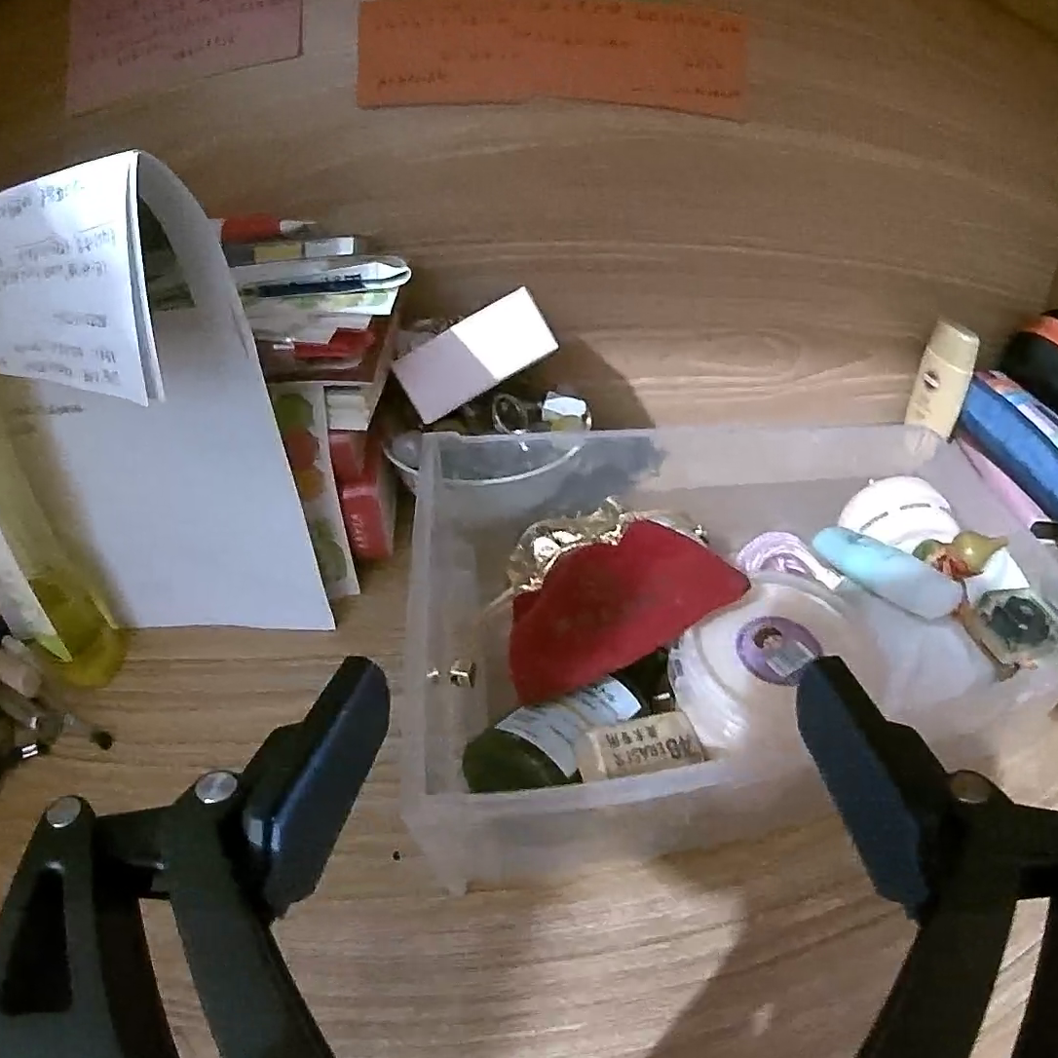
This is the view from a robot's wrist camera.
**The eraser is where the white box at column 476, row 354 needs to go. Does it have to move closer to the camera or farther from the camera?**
closer

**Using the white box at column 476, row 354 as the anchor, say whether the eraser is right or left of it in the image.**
right

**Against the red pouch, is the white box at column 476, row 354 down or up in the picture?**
up

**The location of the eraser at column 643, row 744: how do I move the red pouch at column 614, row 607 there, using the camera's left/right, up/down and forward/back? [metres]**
right by 0.007; down by 0.035; back by 0.032

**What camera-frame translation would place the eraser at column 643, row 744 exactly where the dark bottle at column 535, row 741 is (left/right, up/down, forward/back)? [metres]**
left by 0.030; up by 0.001; back by 0.001

